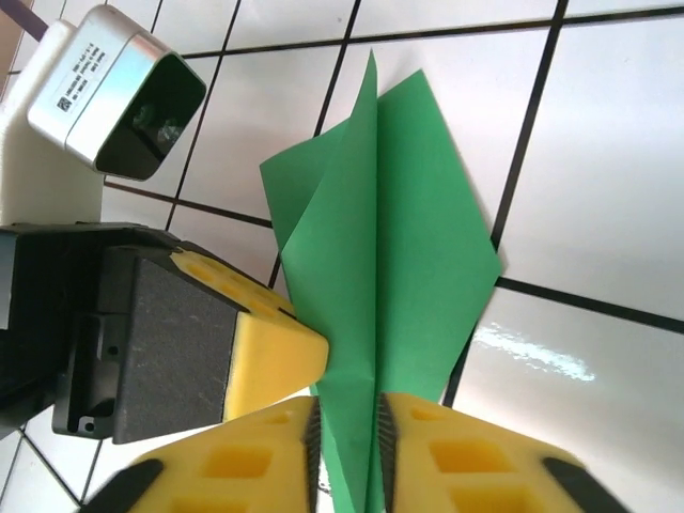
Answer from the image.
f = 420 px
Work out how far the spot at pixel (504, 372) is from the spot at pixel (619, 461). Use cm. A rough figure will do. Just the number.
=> 4
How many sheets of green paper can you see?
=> I can see one green sheet, which is folded.
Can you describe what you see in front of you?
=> A folded green sheet of paper lies on a white tiled surface with dark grout lines. To the left is another robot gripper, black with a yellow tip, and a silver camera-like device above it. The yellow tips of my own gripper are at the bottom of the view.
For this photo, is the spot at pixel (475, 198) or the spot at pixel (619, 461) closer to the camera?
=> spot at pixel (619, 461)
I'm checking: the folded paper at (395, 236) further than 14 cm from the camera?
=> Yes.
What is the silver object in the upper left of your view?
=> It looks like a camera module with a dark glossy front and a printed label.
